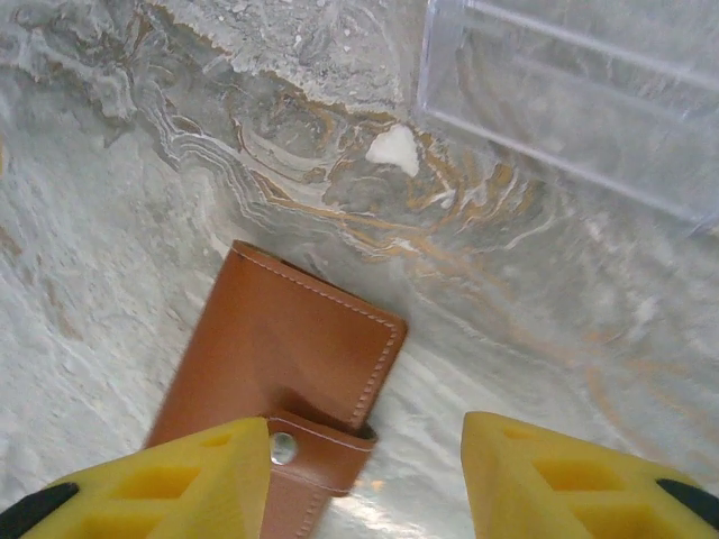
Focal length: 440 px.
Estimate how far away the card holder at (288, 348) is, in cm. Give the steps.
True size ≈ 7.7 cm
Edges: (183, 357), (373, 446)
Apparent size = √((373 − 183)² + (446 − 357)²) = 210 px
Depth = focal length × true size ÷ apparent size = 440 × 7.7 ÷ 210 = 16.1 cm
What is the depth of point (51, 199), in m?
0.206
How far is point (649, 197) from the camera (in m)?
0.147
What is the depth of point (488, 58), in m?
0.163
